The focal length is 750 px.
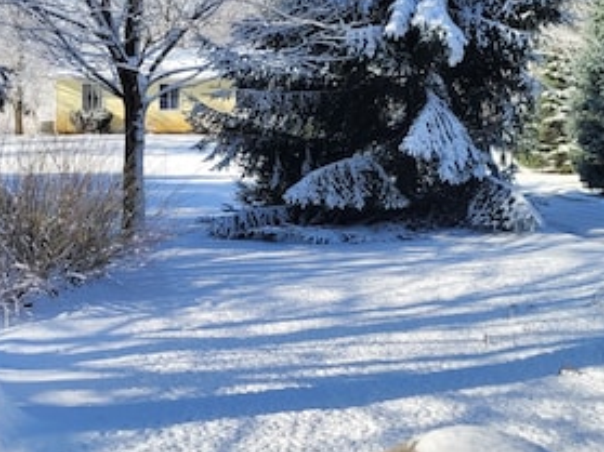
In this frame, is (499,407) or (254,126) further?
(254,126)

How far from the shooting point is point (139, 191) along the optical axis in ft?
25.5

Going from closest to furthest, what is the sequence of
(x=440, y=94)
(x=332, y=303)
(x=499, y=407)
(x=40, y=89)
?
1. (x=499, y=407)
2. (x=332, y=303)
3. (x=440, y=94)
4. (x=40, y=89)

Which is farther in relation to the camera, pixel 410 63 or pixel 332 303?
pixel 410 63

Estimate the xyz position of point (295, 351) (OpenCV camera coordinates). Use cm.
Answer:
(-5, 74, 460)

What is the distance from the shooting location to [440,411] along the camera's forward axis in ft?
12.1

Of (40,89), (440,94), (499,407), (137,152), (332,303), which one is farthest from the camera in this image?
(40,89)

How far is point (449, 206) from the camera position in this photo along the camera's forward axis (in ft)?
34.1

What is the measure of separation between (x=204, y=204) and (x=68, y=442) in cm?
1100

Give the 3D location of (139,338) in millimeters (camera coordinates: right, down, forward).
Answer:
(-1045, 713, 4804)

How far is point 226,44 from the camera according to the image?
8.87m

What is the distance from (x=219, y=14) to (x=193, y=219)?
12.6 ft

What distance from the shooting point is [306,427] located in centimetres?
348

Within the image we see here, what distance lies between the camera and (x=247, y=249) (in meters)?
8.57

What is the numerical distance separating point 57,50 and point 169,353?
4.85m

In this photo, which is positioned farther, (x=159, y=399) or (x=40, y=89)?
(x=40, y=89)

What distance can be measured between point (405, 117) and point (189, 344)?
20.7 feet

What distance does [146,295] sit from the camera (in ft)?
19.7

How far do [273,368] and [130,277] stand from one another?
2.71 m

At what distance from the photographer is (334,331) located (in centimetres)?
503

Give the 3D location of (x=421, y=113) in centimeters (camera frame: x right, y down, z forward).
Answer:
(150, -145, 961)

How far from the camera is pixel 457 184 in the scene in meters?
9.74

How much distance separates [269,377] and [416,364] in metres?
0.87
